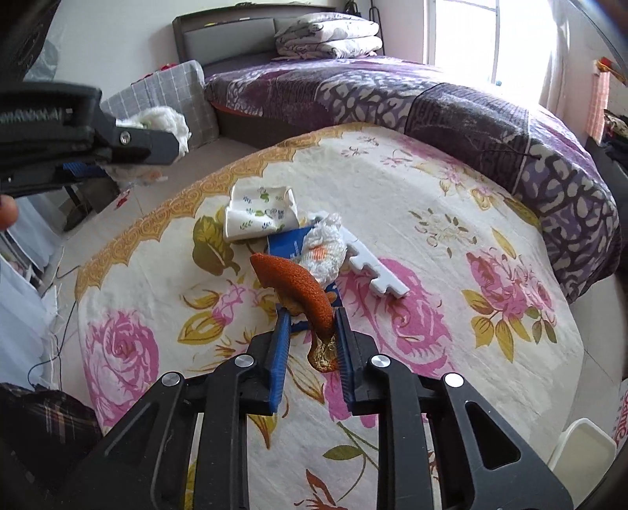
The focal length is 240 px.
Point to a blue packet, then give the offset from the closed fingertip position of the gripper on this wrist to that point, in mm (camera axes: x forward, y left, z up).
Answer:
(287, 243), offset (116, 29, 49)

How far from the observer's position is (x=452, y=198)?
28.8 cm

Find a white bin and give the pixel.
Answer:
(581,447)

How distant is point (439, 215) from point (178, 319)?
1.050 feet

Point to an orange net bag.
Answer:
(298, 286)

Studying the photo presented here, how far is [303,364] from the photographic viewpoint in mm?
182

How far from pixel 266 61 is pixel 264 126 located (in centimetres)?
112.7

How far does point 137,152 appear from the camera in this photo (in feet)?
0.264

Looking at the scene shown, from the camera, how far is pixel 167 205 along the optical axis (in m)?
0.343

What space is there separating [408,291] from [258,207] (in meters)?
0.186

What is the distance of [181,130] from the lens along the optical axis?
107 mm

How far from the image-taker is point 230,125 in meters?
1.077

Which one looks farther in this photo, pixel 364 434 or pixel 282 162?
pixel 282 162

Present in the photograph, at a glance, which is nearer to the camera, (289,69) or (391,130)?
(391,130)

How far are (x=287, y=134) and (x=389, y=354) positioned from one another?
2.601 ft

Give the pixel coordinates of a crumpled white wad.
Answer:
(324, 247)

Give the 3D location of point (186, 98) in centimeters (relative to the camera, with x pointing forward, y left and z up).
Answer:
(93.9, 67.0, 83.0)

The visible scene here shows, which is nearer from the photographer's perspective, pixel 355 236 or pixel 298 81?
pixel 355 236

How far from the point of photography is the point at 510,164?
31.7cm

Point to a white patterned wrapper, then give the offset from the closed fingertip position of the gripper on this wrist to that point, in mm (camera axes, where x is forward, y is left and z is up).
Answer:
[259,214], offset (131, 61, 83)

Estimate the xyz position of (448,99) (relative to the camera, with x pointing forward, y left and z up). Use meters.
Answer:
(0.391, -0.299, 0.349)

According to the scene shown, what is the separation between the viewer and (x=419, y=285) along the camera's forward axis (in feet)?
0.717

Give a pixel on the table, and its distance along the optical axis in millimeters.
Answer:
[451, 220], 264 millimeters
